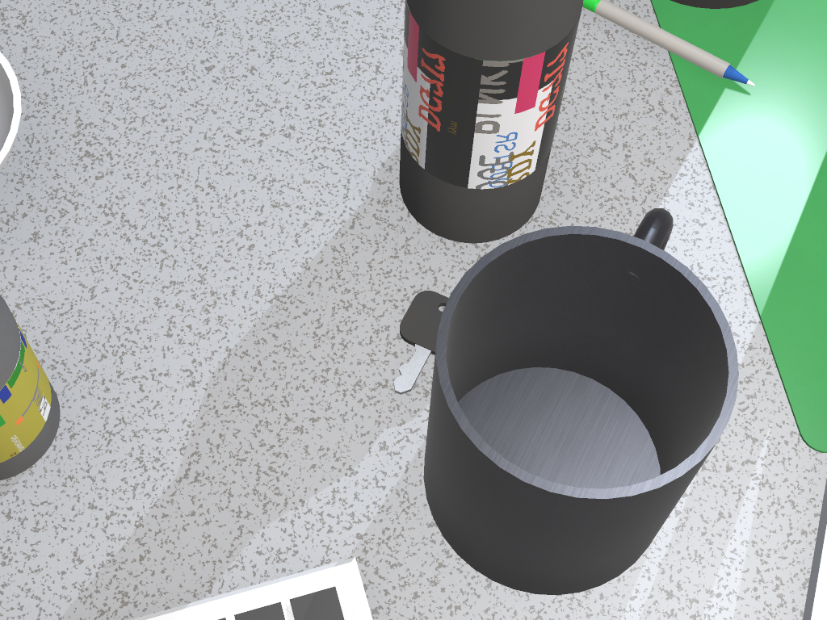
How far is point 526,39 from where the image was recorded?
396mm

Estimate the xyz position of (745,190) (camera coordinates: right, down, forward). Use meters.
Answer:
(0.139, -0.050, 0.519)

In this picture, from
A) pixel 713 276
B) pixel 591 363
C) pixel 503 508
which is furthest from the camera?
pixel 713 276

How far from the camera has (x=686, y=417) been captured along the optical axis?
16.44 inches

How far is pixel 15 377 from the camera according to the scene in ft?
1.346

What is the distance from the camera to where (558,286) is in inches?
16.48

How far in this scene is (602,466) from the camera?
45.6 cm

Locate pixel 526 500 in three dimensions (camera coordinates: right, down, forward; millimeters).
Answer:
(33, 55, 360)

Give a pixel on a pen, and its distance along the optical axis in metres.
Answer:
(665, 39), 0.548 metres

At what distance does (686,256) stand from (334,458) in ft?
0.548

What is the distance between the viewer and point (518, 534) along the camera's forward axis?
1.273ft

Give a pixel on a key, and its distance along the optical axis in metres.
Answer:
(419, 336), 0.481 metres

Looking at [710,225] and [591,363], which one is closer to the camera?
[591,363]

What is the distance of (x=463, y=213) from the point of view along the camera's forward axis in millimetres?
485

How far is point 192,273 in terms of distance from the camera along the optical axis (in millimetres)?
494

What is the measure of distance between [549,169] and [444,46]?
0.130 meters

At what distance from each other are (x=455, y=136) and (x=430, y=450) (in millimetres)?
113

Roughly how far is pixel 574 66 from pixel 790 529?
0.222m

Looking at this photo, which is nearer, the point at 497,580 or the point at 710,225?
the point at 497,580
